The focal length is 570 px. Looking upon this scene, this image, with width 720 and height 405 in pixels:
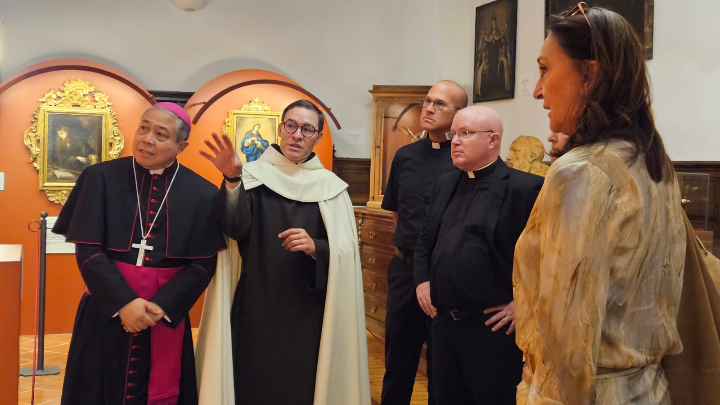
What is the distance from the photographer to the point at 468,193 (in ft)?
8.41

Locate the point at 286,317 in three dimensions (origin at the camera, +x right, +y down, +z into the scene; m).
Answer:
(-0.35, 0.55, 2.72)

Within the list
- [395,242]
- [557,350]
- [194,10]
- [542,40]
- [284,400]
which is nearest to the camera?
[557,350]

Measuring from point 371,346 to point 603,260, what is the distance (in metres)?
4.52

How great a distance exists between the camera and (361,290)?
2.92 metres

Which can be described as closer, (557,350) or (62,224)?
(557,350)

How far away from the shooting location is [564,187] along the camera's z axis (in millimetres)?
1093

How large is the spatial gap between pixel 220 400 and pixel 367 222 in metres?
2.77

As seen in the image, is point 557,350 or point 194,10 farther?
point 194,10

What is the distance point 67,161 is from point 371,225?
2.97m

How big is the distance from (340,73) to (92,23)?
8.87ft

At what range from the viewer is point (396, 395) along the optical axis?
122 inches

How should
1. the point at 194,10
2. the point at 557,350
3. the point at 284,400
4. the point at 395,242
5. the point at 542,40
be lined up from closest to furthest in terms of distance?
1. the point at 557,350
2. the point at 284,400
3. the point at 395,242
4. the point at 542,40
5. the point at 194,10

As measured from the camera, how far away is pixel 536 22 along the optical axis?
201 inches

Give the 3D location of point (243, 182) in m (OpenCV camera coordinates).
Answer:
(-0.54, -0.09, 2.65)

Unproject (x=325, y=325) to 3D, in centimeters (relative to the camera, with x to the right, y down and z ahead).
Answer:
(-17, 59, 274)

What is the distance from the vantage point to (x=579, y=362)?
1065mm

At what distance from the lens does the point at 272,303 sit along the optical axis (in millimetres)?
2703

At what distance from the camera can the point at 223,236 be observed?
2.65 meters

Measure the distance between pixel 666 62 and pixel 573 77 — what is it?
3.51 metres

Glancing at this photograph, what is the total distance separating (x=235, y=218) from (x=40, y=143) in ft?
12.1

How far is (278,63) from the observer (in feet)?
21.5

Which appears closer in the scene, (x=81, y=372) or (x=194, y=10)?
(x=81, y=372)
